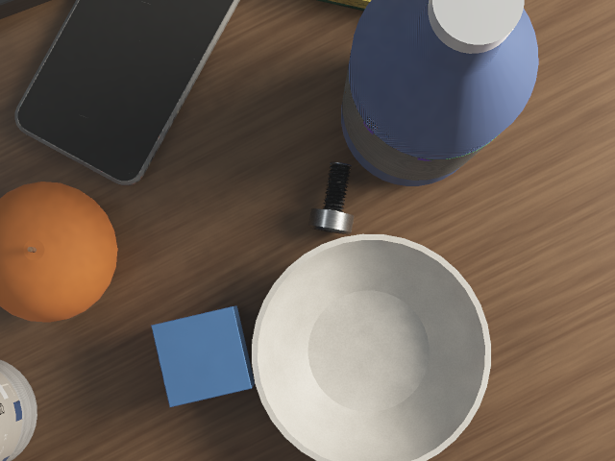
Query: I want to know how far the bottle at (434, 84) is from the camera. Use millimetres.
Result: 537 millimeters
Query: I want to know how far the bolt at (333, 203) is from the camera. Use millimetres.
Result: 750 millimeters
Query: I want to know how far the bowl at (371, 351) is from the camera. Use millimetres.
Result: 758 millimeters
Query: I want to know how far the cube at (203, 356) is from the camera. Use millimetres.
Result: 720 millimeters
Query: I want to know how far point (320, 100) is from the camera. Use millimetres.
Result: 768 millimeters
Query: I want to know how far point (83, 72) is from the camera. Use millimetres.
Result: 761 millimeters
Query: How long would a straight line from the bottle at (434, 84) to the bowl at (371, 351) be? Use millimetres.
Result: 251 millimeters
